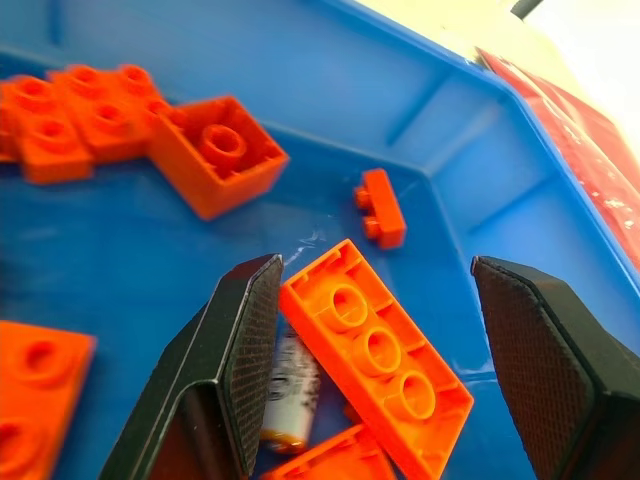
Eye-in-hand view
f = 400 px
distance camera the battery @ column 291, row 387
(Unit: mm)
Approximately 110mm
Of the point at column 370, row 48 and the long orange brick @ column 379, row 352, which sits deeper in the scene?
The point at column 370, row 48
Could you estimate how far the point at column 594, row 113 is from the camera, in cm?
Approximately 45.2cm
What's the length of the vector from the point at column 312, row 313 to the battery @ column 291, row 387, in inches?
Approximately 0.8in
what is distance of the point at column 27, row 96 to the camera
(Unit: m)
Approximately 0.111m
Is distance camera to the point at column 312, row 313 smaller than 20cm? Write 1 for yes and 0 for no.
1
